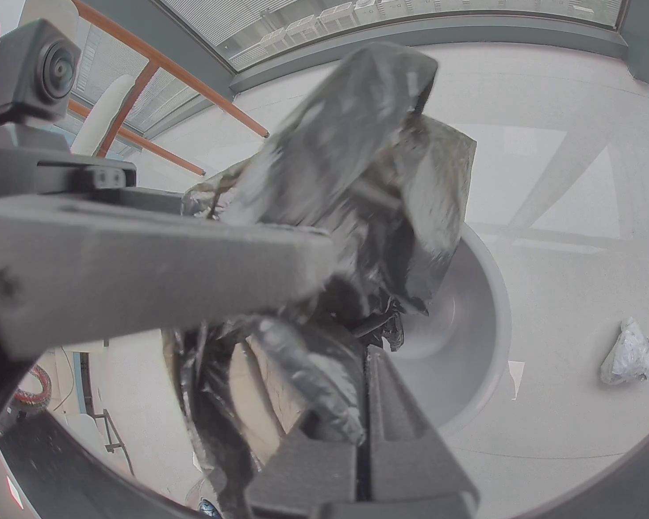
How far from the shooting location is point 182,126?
1129 millimetres

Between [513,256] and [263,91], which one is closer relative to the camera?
[513,256]

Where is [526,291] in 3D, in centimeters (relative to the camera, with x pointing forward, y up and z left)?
(28.6, -6.2, -32.2)

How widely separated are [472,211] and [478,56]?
421 mm

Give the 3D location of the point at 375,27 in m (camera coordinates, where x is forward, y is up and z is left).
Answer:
(0.471, 0.685, -0.124)

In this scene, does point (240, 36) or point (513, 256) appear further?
point (240, 36)

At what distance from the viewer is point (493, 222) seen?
32.3 cm

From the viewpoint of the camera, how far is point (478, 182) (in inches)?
13.37

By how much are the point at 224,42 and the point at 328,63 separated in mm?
475

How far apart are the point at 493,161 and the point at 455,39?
0.404m

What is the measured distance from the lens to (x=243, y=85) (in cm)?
79.7

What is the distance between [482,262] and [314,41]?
882mm

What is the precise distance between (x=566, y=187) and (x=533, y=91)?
236mm

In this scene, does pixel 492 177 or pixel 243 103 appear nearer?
pixel 492 177

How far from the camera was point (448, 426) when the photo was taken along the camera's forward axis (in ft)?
0.448

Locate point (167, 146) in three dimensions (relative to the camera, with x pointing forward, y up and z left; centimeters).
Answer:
(117.3, 64.5, 97.1)

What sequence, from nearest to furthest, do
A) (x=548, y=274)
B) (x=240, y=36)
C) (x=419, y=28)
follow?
1. (x=548, y=274)
2. (x=419, y=28)
3. (x=240, y=36)

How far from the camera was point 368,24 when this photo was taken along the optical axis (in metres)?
0.478

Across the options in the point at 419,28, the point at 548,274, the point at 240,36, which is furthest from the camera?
the point at 240,36

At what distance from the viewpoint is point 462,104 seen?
1.193ft

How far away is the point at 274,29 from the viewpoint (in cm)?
58.1

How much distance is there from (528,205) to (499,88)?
28.1cm

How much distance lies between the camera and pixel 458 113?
1.203ft
